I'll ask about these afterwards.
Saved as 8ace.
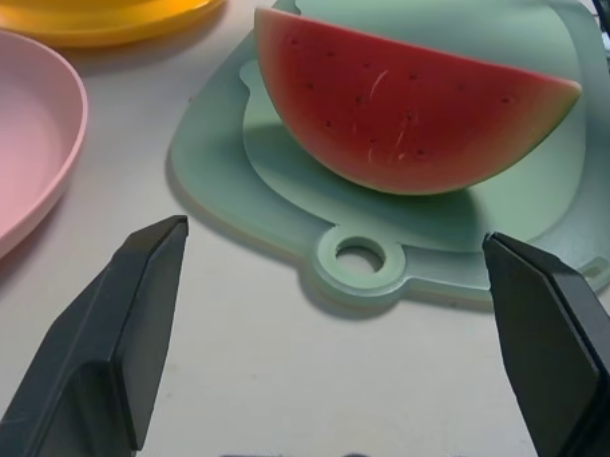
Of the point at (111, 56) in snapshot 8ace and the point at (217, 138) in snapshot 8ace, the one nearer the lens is the point at (217, 138) in snapshot 8ace.
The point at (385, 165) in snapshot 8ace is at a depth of 22 centimetres.
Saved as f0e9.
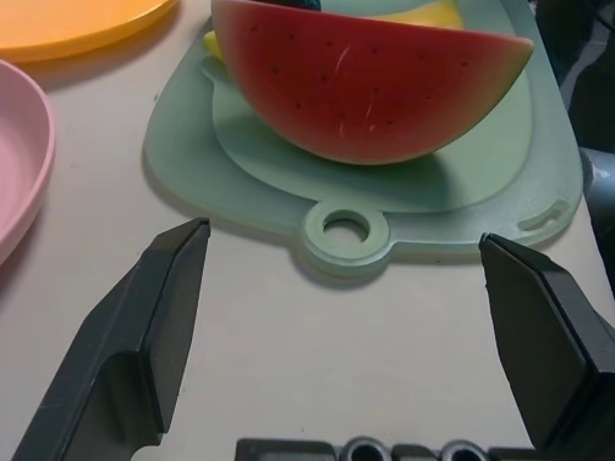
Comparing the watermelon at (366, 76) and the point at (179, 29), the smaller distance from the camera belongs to the watermelon at (366, 76).
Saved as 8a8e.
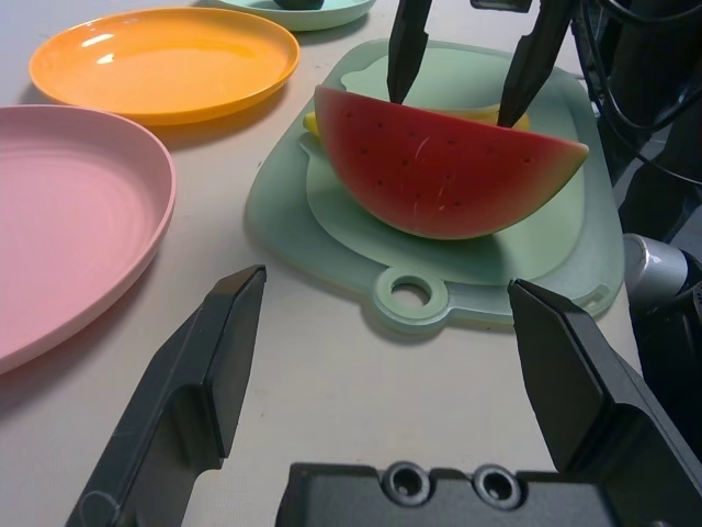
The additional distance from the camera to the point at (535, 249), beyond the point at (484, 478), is 18 centimetres.
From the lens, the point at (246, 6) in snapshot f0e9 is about 21 centimetres away.
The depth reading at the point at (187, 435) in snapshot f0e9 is 16 centimetres.
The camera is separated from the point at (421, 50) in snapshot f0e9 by 19 centimetres.
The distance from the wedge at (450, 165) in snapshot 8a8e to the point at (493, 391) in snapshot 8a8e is 11 centimetres.
